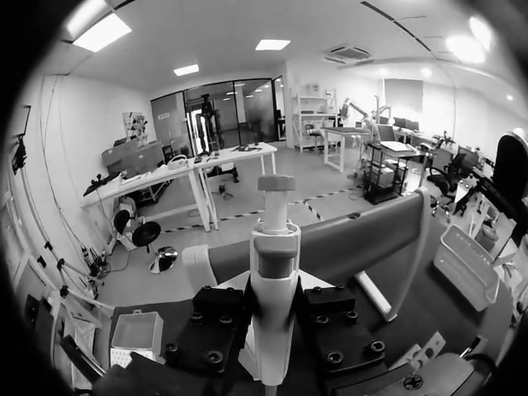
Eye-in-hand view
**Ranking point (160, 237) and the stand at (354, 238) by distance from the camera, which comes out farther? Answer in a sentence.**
Measured from the camera, the farther of point (160, 237) and the stand at (354, 238) is point (160, 237).

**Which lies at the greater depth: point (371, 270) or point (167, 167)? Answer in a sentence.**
Measured from the camera, the farther of point (371, 270) and point (167, 167) is point (167, 167).

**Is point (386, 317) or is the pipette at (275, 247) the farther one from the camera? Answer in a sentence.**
Between point (386, 317) and the pipette at (275, 247), the greater distance from the camera belongs to point (386, 317).

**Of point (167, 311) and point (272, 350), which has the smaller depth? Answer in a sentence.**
Checking point (167, 311) against point (272, 350), the one with less depth is point (272, 350).

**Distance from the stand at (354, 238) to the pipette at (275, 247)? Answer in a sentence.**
The real-world distance between the pipette at (275, 247) and the stand at (354, 238) is approximately 105 mm.

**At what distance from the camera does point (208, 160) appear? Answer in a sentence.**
From the lens, point (208, 160) is about 1548 mm away.

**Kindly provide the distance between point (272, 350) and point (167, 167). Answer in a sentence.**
As the crow flies, point (272, 350) to point (167, 167) is 1820 mm.

